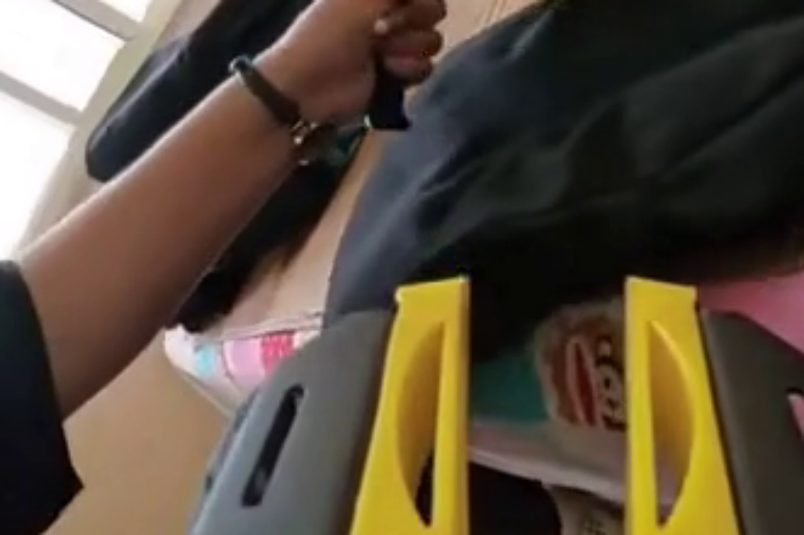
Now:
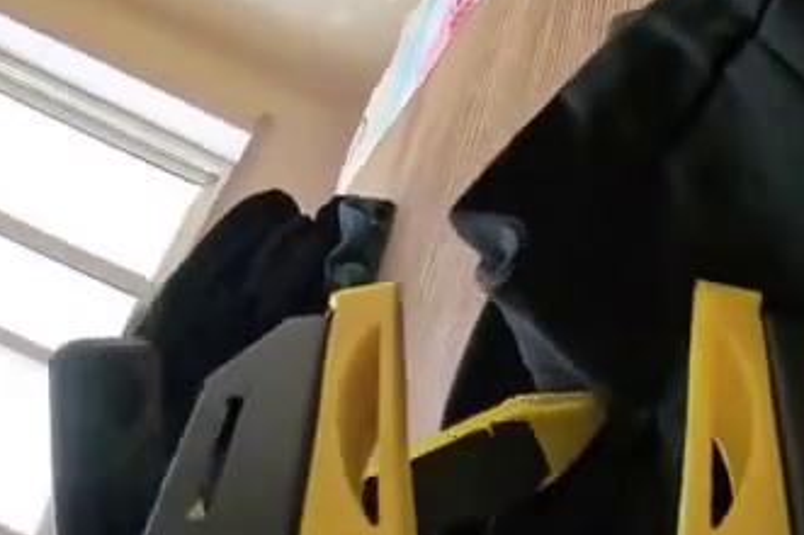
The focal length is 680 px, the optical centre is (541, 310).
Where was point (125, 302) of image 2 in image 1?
[111, 43]
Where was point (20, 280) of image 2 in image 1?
[6, 16]
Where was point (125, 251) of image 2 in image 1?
out of view
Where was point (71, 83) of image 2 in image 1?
out of view
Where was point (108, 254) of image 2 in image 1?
out of view
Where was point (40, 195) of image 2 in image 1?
out of view
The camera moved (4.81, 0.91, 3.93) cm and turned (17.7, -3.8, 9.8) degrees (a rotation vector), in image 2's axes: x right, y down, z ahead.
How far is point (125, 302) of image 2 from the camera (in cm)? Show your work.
In image 1: (111, 43)
Lens distortion: too large to triangulate
Depth by eye ~ 168.0 cm
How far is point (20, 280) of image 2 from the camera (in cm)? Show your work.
In image 1: (6, 16)
Lens distortion: too large to triangulate
Depth by eye ~ 153.3 cm
